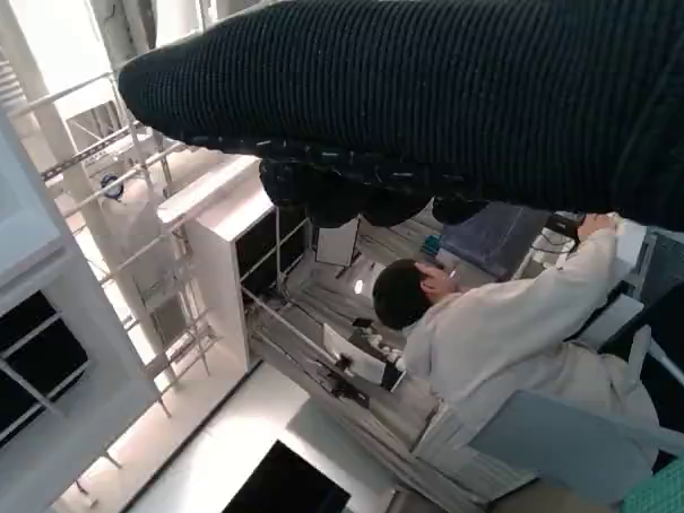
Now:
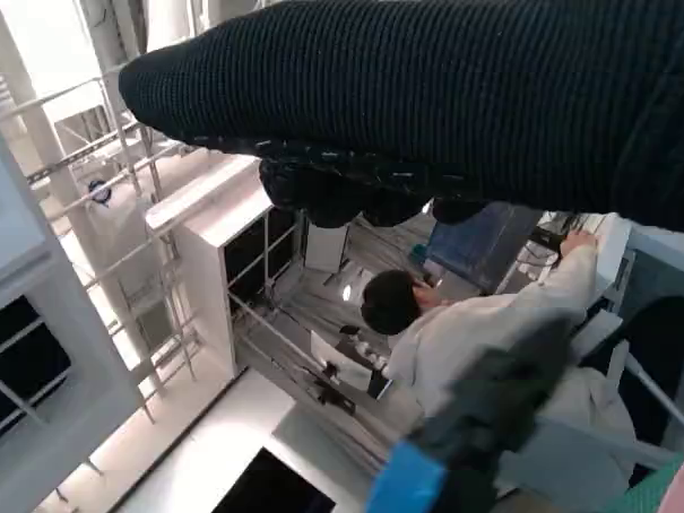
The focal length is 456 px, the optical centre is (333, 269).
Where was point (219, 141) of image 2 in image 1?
on the gripper
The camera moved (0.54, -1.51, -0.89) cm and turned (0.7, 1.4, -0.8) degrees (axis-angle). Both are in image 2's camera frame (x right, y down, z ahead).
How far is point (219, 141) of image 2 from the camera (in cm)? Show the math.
Match in image 1: it moves with the camera, so can't triangulate
Estimated depth: about 8.9 cm
